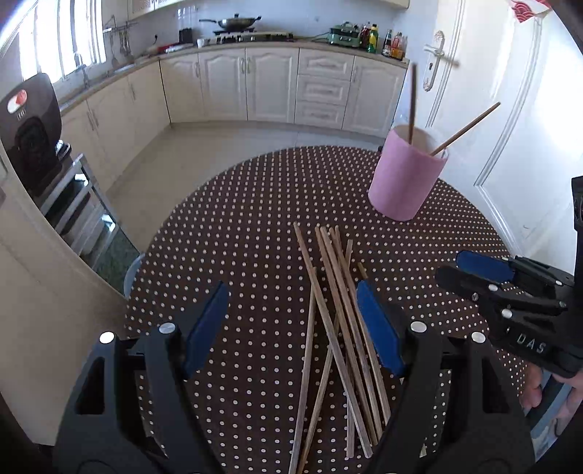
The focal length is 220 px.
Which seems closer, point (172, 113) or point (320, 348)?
point (320, 348)

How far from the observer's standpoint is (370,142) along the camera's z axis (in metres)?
1.72

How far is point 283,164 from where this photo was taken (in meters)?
0.34

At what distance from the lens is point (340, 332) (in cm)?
18.5

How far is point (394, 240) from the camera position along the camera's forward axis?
0.26m

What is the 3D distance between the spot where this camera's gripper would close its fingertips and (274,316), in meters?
0.08

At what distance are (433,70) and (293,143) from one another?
1.22 metres

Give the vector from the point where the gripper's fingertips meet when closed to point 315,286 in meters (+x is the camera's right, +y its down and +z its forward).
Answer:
(0.021, 0.021, 0.071)

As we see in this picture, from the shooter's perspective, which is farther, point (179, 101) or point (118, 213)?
point (179, 101)

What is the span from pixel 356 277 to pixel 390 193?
0.370ft

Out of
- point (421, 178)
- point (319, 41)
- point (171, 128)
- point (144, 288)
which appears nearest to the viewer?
point (144, 288)

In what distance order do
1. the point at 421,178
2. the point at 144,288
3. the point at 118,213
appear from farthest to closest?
the point at 118,213
the point at 421,178
the point at 144,288

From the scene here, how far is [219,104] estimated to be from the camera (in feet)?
5.32

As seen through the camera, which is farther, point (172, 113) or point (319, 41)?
point (172, 113)

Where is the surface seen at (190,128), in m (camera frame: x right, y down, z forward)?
(-0.915, -0.863, 1.745)

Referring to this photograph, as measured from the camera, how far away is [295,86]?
4.822 ft

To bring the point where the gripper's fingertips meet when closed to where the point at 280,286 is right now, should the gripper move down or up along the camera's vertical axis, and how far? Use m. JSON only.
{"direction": "down", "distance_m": 0.025}

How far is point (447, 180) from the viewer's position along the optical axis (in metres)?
0.55

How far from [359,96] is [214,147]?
3.810ft

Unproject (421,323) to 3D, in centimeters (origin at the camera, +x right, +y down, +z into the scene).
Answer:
(5.2, 4.0, 7.4)

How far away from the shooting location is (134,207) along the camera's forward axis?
1.13 meters

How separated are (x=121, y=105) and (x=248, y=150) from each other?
3.393 feet

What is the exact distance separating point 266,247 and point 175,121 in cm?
209.8

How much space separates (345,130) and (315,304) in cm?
178.1

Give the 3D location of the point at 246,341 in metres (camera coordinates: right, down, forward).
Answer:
(-0.041, 0.104, 0.179)

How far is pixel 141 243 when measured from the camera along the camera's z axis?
3.256 feet

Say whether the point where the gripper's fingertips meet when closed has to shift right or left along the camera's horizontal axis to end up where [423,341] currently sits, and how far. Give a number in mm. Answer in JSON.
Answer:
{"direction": "right", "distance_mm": 48}
